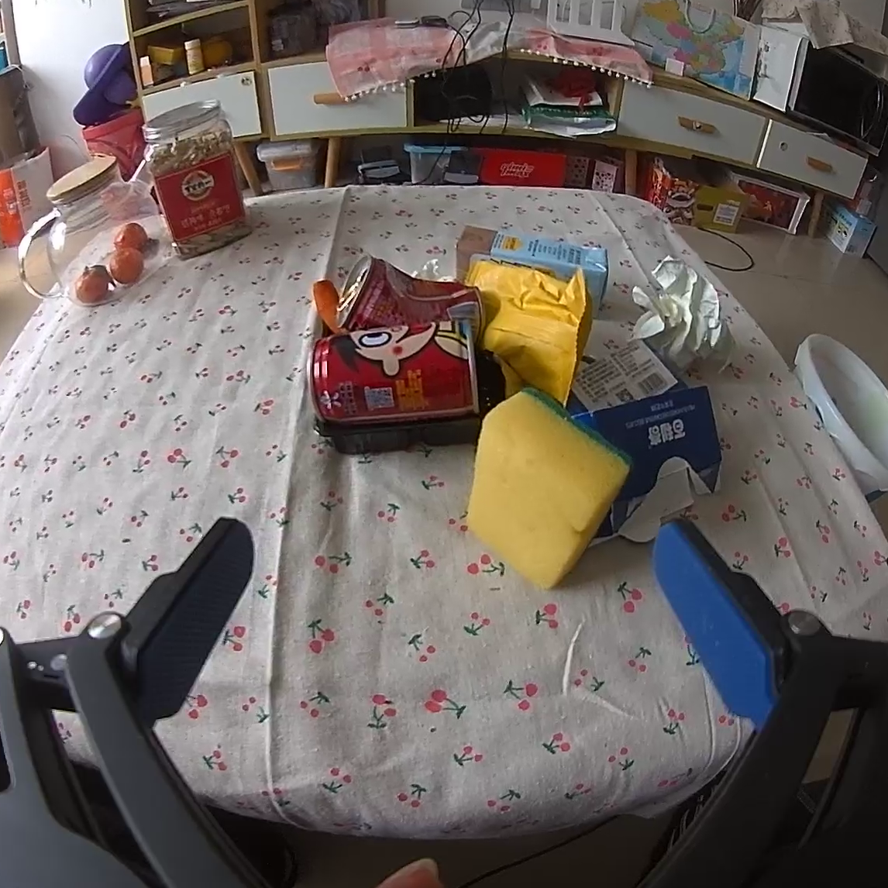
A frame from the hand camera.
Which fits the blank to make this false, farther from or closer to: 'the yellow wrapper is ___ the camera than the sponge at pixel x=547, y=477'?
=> Closer to
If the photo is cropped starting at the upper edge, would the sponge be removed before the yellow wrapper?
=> No
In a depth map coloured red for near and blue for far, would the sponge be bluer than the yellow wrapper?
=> No
